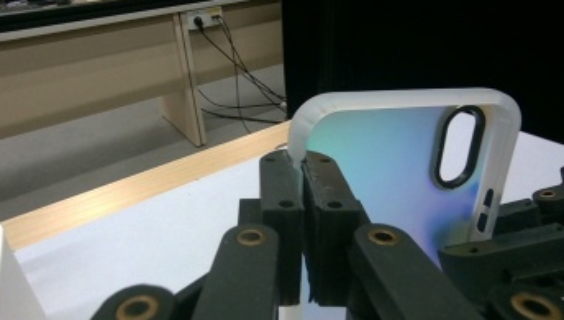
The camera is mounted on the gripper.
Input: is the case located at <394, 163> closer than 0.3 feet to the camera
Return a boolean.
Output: False
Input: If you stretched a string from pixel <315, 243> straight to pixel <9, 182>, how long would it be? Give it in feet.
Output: About 6.7 feet apart.
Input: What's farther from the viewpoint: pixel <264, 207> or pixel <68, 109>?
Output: Pixel <68, 109>, it's more distant.
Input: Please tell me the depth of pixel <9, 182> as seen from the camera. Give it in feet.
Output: I'd estimate 5.4 feet.
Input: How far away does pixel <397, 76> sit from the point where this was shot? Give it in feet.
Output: It's 4.2 feet away.
